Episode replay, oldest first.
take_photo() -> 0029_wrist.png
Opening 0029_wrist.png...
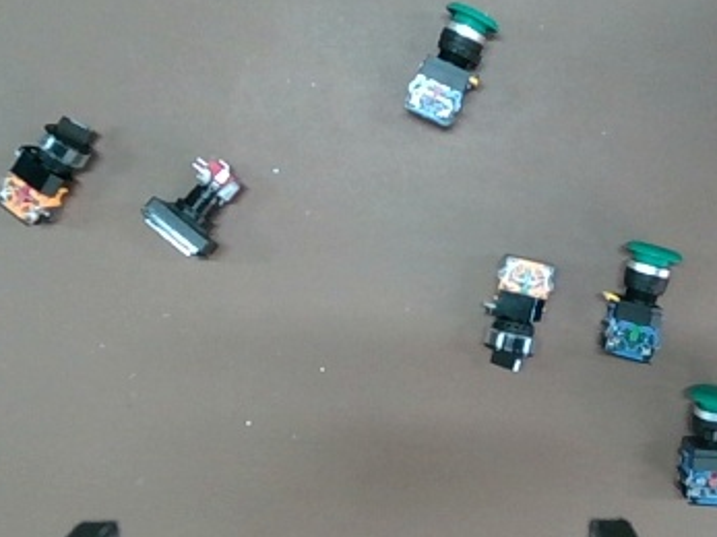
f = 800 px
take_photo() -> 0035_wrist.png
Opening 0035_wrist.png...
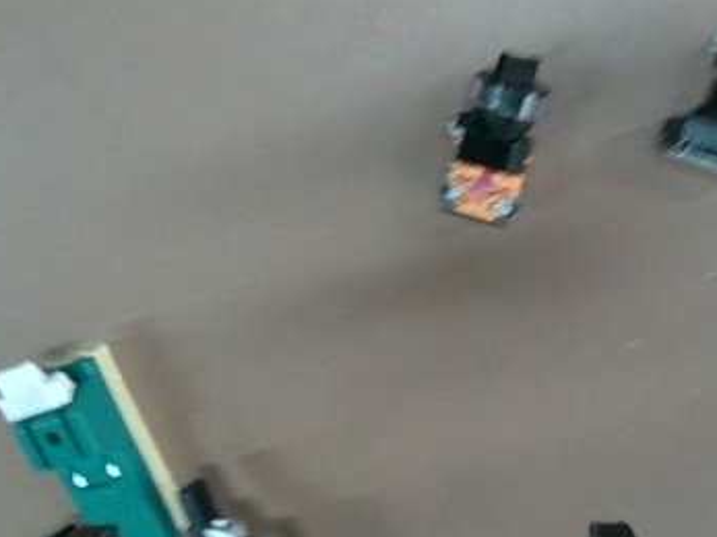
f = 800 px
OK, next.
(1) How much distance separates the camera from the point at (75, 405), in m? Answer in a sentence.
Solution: The camera is 0.426 m from the point at (75, 405).
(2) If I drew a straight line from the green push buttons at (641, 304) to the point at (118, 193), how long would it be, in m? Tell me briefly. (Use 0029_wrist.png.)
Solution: Straight line: 0.375 m.
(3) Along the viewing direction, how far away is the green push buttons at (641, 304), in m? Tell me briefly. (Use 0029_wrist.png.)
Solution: 0.524 m, roughly.
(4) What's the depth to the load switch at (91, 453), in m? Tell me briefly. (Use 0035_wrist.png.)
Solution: 0.430 m or so.
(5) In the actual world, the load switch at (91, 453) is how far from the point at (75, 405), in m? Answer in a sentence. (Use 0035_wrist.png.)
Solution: It's about 0.027 m.
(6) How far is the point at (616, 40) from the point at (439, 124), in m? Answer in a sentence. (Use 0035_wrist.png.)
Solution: I get 0.092 m.
